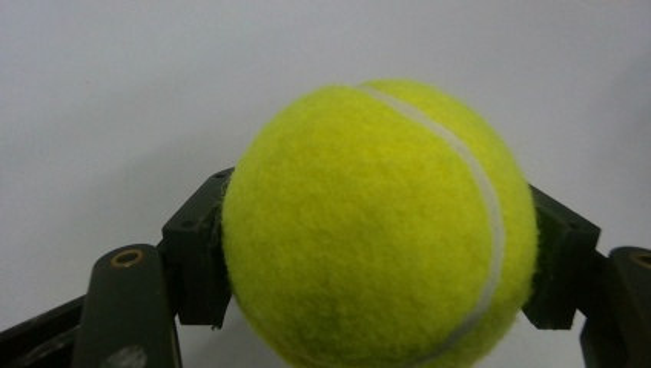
How much distance separates the camera from point (x=154, y=220)?
1: 197 mm
2: 136 mm
2: 136 mm
How much distance separates the camera from point (x=54, y=284)?
1: 309 mm
2: 75 mm
3: 120 mm
4: 193 mm
3: 120 mm
How much distance separates the camera from point (x=65, y=163)?
1: 35 mm
2: 70 mm
3: 138 mm
4: 275 mm
3: 138 mm
How much distance separates the camera from point (x=65, y=52)?
1: 160 mm
2: 90 mm
1: 160 mm
How much distance separates the camera from point (x=161, y=181)?
1: 75 mm
2: 272 mm
3: 39 mm
4: 143 mm
4: 143 mm
